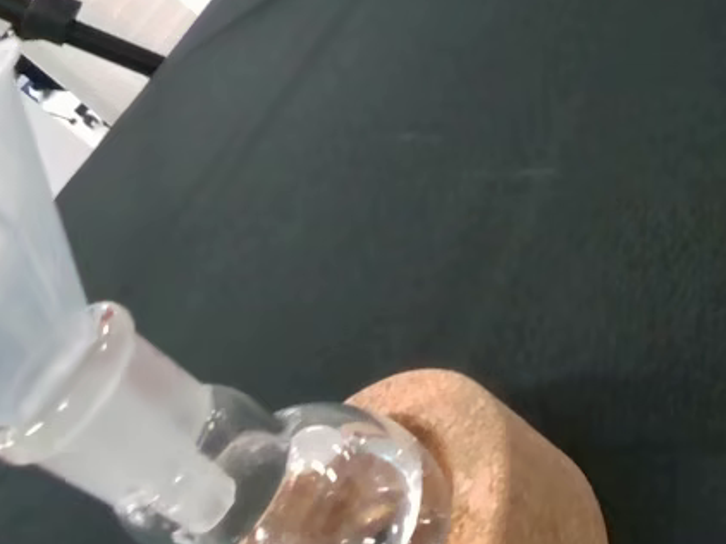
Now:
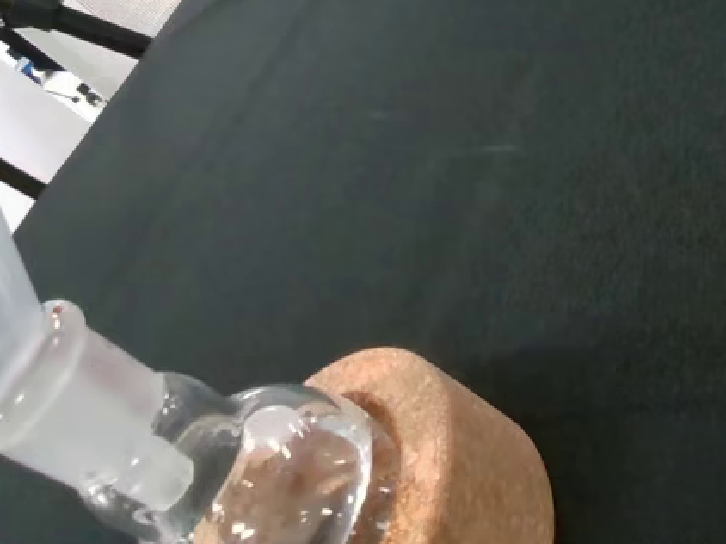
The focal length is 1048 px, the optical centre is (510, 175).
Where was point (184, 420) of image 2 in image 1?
[227, 437]
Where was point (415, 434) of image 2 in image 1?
[468, 461]
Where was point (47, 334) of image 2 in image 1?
[95, 338]
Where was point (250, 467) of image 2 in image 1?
[294, 490]
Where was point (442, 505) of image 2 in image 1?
[500, 536]
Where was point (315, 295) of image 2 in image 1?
[340, 316]
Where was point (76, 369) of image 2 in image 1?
[123, 377]
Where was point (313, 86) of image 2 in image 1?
[336, 106]
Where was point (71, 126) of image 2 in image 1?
[69, 147]
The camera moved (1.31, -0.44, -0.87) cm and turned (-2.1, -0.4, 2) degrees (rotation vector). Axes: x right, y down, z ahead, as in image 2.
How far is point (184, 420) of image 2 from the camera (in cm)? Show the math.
Match in image 1: (227, 437)
Lens distortion: small
Corrected for the turn = (227, 437) rotated by (2.1, 0.4, -2) degrees = (246, 406)
Shift in x = 246 − 184 = 62 px
Pixels from centre = 246 − 510 = -264 px
Depth = (focal length × move right − pixels from centre × move ahead) ÷ shift = (1048 × 1.31 − (-264) × (-0.87)) ÷ 62 = (1372.88 − 229.68) ÷ 62 = 1143.2 ÷ 62 = 18.4 cm
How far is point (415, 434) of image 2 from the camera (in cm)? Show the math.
Match in image 1: (468, 461)
Lens distortion: small
Corrected for the turn = (468, 461) rotated by (2.1, 0.4, -2) degrees = (485, 421)
Shift in x = 485 − 415 = 70 px
Pixels from centre = 485 − 510 = -25 px
Depth = (focal length × move right − pixels from centre × move ahead) ÷ shift = (1048 × 1.31 − (-25) × (-0.87)) ÷ 70 = (1372.88 − 21.75) ÷ 70 = 1351.13 ÷ 70 = 19.3 cm
